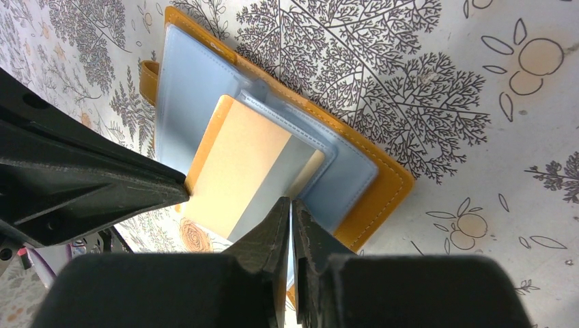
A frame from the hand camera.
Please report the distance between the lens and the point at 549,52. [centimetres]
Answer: The depth at the point at 549,52 is 8.5 cm.
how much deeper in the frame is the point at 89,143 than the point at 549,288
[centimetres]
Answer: Along the viewing axis, the point at 89,143 lies beyond the point at 549,288 by 4.0 cm.
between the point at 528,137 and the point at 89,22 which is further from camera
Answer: Of the point at 528,137 and the point at 89,22, the camera is farther from the point at 89,22.
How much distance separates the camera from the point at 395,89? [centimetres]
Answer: Looking through the camera, the point at 395,89 is about 11.2 cm away.
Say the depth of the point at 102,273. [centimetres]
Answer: The point at 102,273 appears at a camera distance of 3.2 cm.
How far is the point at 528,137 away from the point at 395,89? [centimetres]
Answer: The segment joining the point at 528,137 and the point at 395,89 has a length of 4.6 cm.
